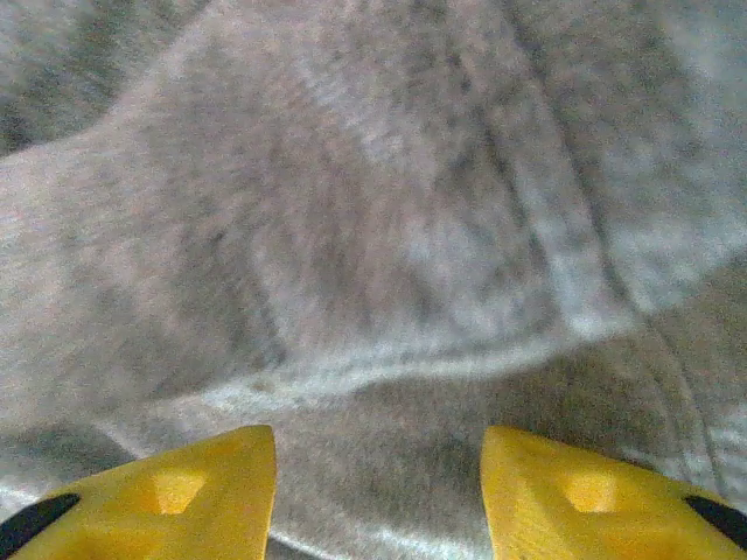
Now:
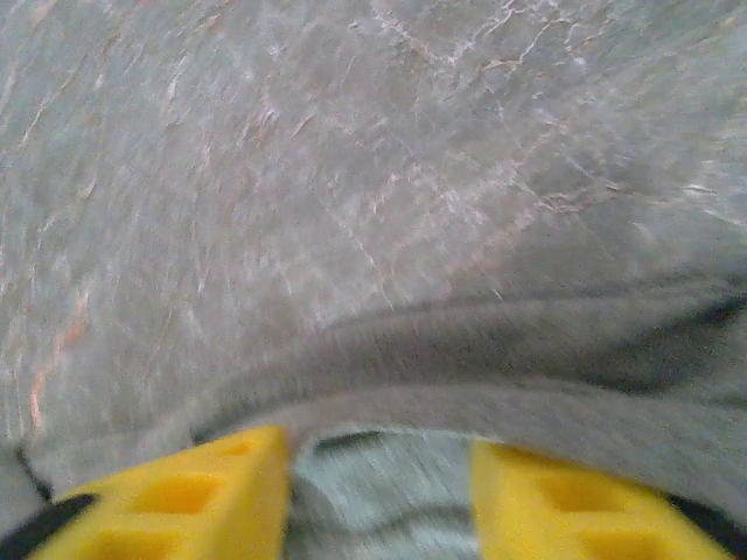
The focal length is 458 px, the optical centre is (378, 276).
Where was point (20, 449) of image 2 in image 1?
out of view
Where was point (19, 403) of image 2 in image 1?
out of view
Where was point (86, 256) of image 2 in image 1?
out of view
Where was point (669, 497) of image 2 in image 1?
on the gripper
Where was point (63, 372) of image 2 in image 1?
out of view
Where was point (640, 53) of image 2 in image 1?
out of view
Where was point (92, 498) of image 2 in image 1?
on the gripper
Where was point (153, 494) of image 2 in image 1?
on the gripper
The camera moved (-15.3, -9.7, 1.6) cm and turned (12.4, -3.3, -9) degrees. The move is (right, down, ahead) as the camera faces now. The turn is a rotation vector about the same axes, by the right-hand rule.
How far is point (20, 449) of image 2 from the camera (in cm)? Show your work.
In image 1: out of view, so can't triangulate
Depth by eye: about 24.1 cm
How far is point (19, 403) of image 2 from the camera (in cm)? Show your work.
In image 1: out of view, so can't triangulate
Depth by eye: about 23.5 cm
